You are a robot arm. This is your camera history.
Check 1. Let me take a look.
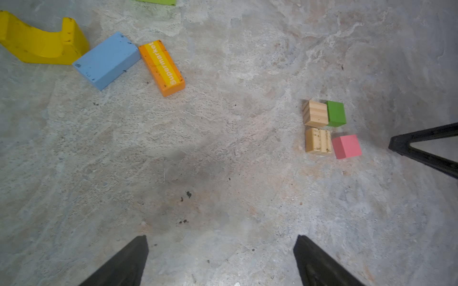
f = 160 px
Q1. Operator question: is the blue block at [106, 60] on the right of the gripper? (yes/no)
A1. no

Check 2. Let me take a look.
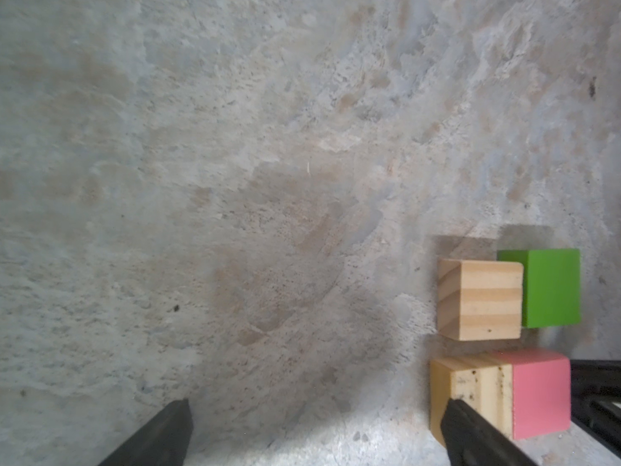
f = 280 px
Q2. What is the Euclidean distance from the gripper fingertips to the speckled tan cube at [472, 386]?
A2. 2.5 inches

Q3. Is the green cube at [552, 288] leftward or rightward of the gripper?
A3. right

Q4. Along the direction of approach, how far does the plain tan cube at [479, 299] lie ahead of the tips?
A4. 1.2 inches

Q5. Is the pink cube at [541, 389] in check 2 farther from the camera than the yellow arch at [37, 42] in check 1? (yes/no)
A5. no

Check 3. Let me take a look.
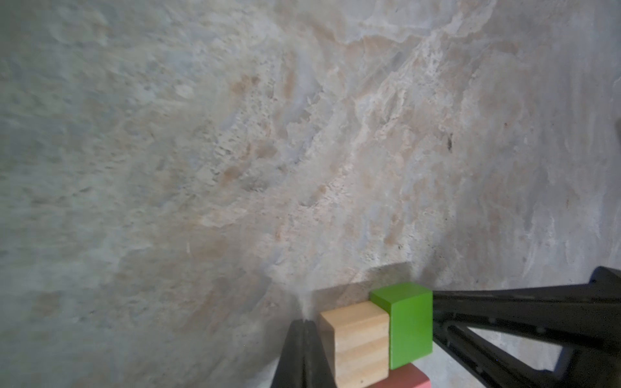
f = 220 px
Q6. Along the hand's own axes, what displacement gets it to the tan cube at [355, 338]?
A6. right: 1.0 inches, down: 0.1 inches, back: 0.0 inches

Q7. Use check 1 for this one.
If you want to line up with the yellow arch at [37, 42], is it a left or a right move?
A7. left

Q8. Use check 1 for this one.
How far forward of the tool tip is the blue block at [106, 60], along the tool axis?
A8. 5.3 inches

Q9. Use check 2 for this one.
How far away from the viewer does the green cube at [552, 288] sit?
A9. 4.7 inches

